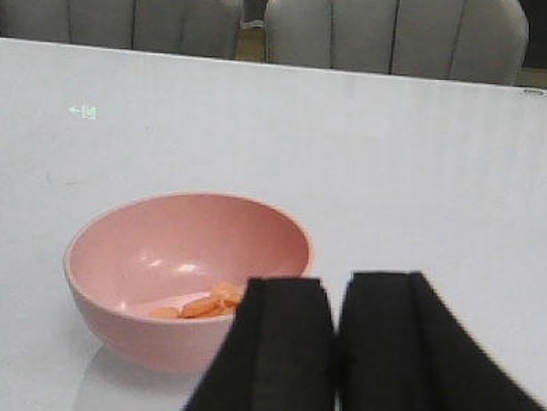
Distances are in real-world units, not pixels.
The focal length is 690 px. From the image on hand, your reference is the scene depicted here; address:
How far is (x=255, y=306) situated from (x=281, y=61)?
1.19 m

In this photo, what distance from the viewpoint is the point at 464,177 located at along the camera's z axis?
2.087 ft

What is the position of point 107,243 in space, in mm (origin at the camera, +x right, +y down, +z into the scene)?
(-97, 22, 420)

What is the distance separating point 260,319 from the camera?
0.10 metres

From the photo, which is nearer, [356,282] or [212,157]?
[356,282]

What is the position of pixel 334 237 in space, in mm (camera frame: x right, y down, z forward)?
(47, 25, 530)

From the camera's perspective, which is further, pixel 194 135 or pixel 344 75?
pixel 344 75

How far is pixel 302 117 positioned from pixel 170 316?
38.7cm

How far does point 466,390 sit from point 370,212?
0.49 metres

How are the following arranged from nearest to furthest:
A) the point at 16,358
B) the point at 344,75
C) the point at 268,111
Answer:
the point at 16,358
the point at 268,111
the point at 344,75

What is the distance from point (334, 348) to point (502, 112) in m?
0.77

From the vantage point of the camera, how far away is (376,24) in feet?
4.29

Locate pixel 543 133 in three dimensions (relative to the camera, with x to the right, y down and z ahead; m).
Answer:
(0.299, -0.079, 0.747)

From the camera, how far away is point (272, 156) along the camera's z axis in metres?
0.66

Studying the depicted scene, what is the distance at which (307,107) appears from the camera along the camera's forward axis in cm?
78.8

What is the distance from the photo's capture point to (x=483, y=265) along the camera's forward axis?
1.649ft

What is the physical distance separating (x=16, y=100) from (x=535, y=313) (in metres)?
0.57

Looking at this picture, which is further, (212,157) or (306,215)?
(212,157)

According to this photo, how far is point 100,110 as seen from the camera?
74.7 centimetres

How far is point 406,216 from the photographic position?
56.5cm

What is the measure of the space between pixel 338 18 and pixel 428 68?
19.7 centimetres

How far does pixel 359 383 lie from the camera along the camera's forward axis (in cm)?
8.4

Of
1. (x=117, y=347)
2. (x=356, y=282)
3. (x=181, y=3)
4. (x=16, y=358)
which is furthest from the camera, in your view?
(x=181, y=3)
